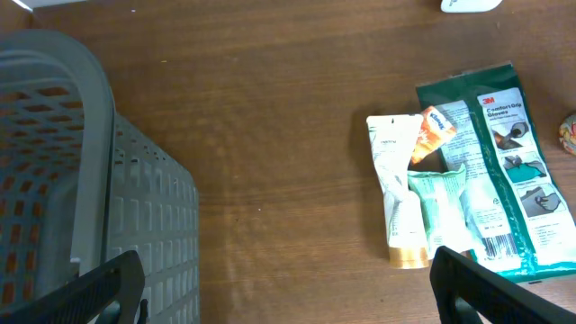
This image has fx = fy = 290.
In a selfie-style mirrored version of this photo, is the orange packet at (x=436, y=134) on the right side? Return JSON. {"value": "no"}
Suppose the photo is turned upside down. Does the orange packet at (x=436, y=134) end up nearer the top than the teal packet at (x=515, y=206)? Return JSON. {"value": "no"}
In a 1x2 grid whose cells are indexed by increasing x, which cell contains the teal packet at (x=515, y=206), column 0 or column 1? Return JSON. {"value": "column 1"}
